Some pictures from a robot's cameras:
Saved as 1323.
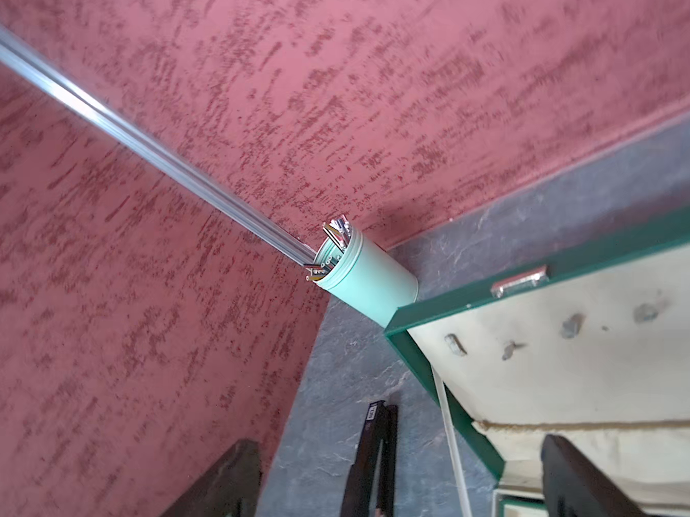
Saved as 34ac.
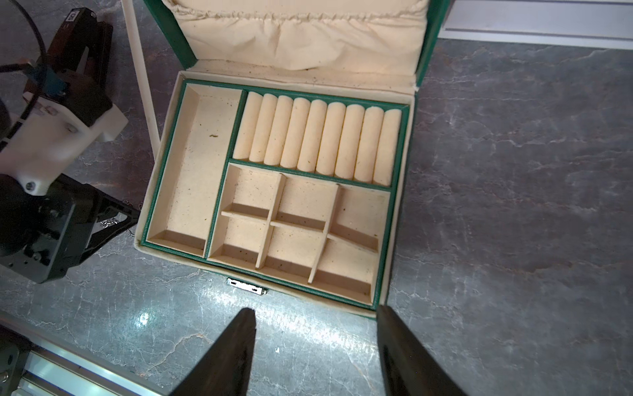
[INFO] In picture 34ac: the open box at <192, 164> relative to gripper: 125 mm to the left, 11 mm up and 152 mm forward.
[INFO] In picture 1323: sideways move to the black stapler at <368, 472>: 33 mm to the left.
